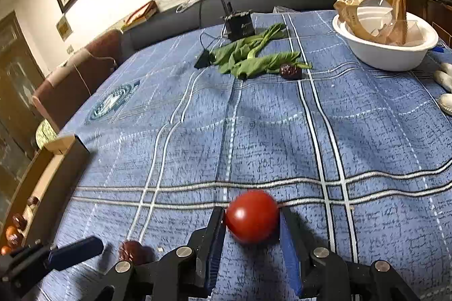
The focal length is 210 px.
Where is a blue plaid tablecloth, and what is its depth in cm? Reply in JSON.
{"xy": [370, 135], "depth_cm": 14.7}
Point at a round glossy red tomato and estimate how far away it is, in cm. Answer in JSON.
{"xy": [252, 220], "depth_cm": 10.9}
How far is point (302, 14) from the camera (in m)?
0.410
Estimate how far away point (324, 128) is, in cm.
16.2
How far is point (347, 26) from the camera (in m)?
0.205
